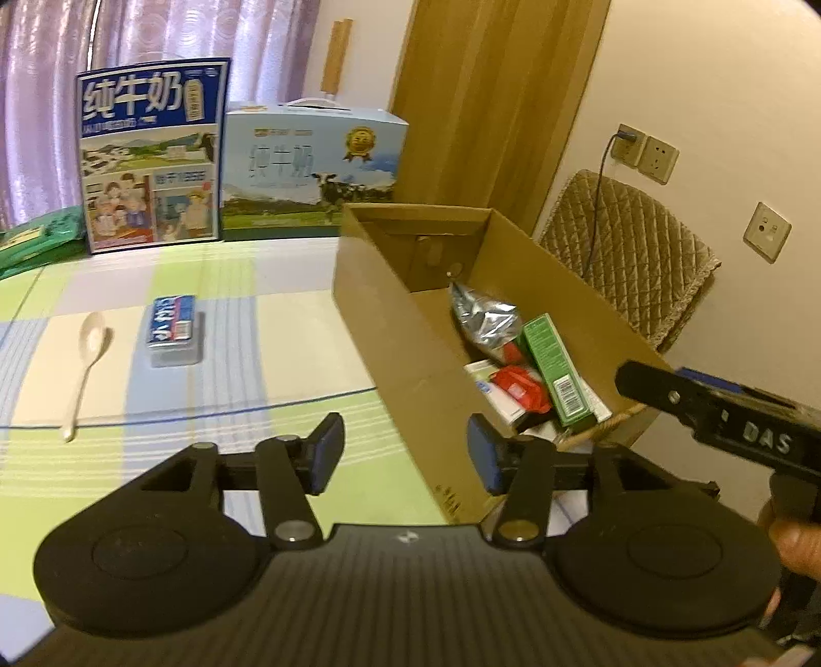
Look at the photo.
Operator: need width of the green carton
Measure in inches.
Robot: ~1.3 inches.
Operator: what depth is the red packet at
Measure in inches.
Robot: ~13.2 inches.
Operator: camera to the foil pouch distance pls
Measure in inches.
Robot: ~17.0 inches.
